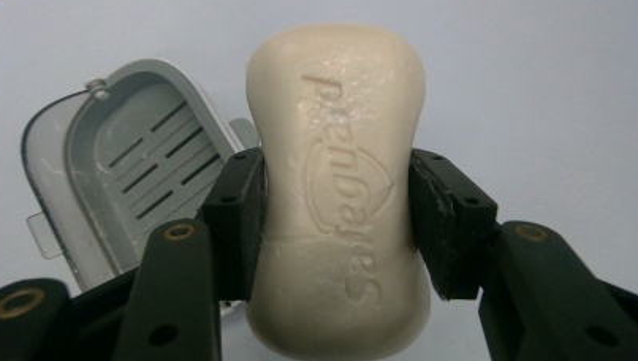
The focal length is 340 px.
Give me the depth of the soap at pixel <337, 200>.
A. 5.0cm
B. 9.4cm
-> B. 9.4cm
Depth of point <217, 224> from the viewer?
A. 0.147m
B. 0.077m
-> B. 0.077m
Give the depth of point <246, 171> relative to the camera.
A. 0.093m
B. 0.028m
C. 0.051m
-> A. 0.093m
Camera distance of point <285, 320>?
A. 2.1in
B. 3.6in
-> B. 3.6in
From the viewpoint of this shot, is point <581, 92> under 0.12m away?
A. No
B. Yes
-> A. No
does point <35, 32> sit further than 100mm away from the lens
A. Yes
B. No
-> A. Yes
